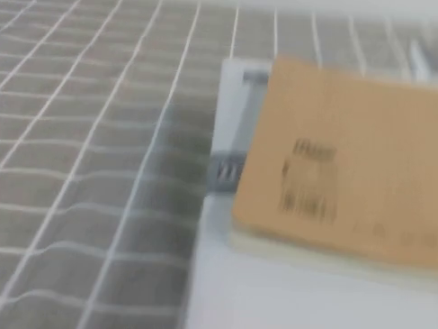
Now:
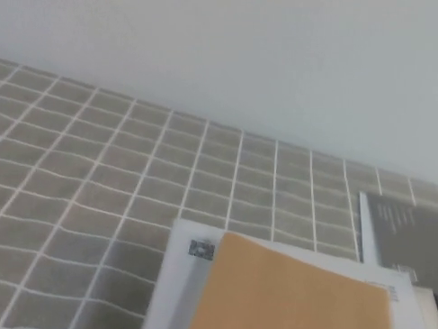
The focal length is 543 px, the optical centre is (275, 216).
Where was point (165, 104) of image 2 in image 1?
[193, 0]
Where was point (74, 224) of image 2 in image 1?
[125, 96]
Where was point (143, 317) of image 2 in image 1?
[210, 157]
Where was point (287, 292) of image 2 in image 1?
[351, 96]
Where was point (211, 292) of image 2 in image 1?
[273, 98]
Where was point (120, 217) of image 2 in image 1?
[169, 88]
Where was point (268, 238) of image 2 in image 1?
hidden
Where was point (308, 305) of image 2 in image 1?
[376, 104]
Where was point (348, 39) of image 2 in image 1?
out of view
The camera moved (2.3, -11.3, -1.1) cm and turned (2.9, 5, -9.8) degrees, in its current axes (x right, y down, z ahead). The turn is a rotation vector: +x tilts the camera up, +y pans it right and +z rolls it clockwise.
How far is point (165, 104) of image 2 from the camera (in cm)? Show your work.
Match in image 1: (193, 0)
Lens distortion: small
Without the rotation = (193, 0) rotated by (-2.9, -5, 9.8) degrees = (182, 14)
Disparity in y = 14 - 104 = -90 px
Pixels from centre = 14 - 216 = -202 px
Depth = (focal length · move down - pixels from centre · move ahead) / disparity = (543 · (-11.3) - (-202) · (-1.1)) / (-90) = (-6135.9 - 222.2) / (-90) = -6358.1 / (-90) = 70.6 cm
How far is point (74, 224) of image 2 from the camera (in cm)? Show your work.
Match in image 1: (125, 96)
Lens distortion: small
Without the rotation = (125, 96) rotated by (-2.9, -5, 9.8) degrees = (96, 94)
Disparity in y = 94 - 224 = -130 px
Pixels from centre = 94 - 216 = -122 px
Depth = (focal length · move down - pixels from centre · move ahead) / disparity = (543 · (-11.3) - (-122) · (-1.1)) / (-130) = (-6135.9 - 134.2) / (-130) = -6270.1 / (-130) = 48.2 cm
